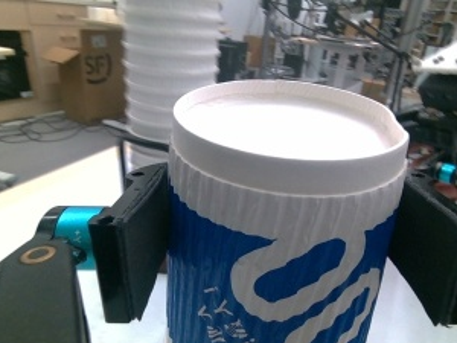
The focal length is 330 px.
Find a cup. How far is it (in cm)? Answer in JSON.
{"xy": [287, 229], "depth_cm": 6.5}
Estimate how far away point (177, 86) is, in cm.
25.7
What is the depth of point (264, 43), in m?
3.998
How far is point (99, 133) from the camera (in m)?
2.328
